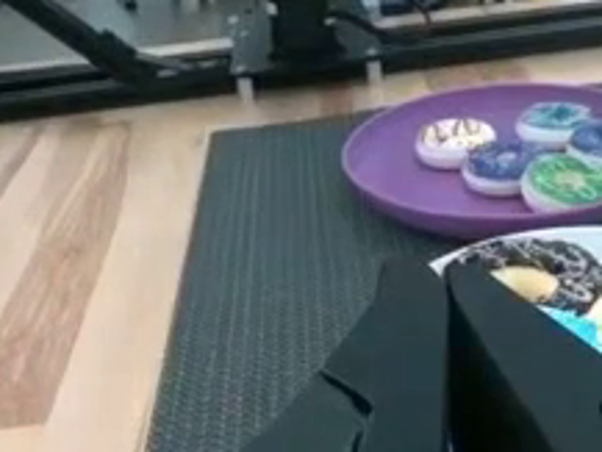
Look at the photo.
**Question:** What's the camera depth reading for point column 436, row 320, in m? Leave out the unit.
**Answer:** 0.088

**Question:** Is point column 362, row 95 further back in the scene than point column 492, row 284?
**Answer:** yes

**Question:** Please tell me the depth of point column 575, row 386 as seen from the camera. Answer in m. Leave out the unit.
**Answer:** 0.072

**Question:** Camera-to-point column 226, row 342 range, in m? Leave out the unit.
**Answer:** 0.430

